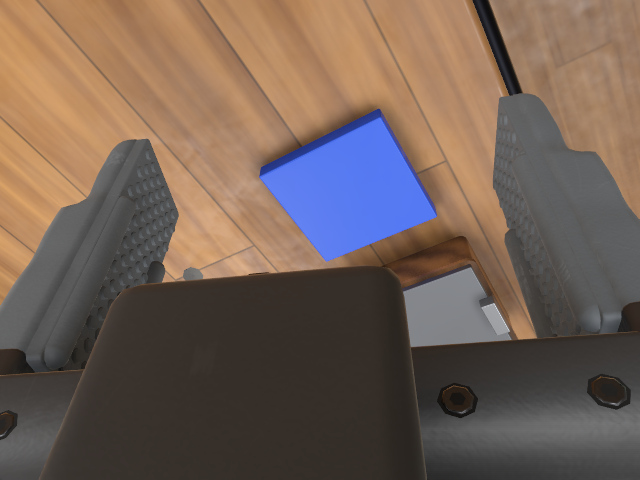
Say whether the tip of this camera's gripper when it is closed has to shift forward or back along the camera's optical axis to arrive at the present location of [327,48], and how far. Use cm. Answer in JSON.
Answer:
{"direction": "forward", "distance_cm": 37.1}

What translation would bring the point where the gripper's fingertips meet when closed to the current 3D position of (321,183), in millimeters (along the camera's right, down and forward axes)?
(0, -40, 452)

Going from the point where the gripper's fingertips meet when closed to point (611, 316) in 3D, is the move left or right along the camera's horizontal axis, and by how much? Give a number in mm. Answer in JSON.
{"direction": "right", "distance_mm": 44}

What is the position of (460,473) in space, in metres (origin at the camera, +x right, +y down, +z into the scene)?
(0.016, 0.026, 0.061)

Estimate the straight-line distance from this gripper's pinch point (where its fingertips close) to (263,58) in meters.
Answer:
0.413

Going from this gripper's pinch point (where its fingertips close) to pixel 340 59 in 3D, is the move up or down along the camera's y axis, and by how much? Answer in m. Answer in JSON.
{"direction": "up", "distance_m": 0.153}

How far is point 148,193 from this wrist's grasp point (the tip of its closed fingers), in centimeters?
5.0

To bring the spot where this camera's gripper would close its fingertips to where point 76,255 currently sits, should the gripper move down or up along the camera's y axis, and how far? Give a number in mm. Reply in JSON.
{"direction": "down", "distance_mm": 26}

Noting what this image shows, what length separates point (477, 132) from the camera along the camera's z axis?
1.918 feet

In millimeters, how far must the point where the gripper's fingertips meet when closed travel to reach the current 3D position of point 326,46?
404

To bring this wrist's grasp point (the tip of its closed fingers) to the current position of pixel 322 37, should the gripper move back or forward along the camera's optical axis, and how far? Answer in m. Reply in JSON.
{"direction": "forward", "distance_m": 0.364}

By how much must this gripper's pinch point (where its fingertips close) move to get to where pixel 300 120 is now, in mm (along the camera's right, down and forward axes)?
(-22, -104, 423)

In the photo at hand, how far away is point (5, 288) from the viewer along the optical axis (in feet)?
2.510

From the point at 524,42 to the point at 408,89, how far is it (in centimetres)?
98.5

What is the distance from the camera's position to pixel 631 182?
64.89 inches

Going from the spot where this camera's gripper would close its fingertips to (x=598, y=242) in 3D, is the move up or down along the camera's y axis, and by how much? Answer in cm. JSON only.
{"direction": "down", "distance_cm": 2.3}

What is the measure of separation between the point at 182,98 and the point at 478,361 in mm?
545

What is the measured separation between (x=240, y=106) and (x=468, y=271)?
1.046 feet

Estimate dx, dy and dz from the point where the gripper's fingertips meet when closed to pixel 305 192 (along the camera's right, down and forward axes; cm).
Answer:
(-1.8, -3.1, 46.1)

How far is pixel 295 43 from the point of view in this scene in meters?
0.525
